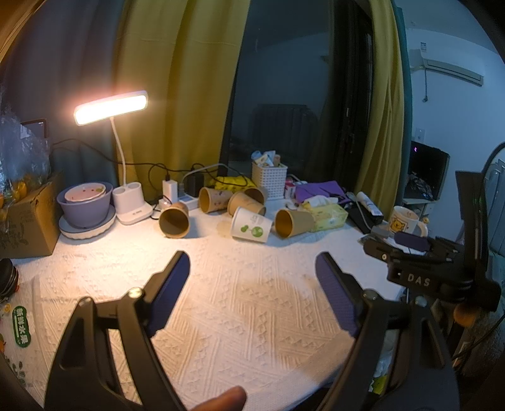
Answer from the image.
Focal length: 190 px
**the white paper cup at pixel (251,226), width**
My estimate is 3.3 inches.

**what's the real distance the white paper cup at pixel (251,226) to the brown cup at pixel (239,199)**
approx 4.4 inches

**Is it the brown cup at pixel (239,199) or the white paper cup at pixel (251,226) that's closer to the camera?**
The white paper cup is nearer the lens.

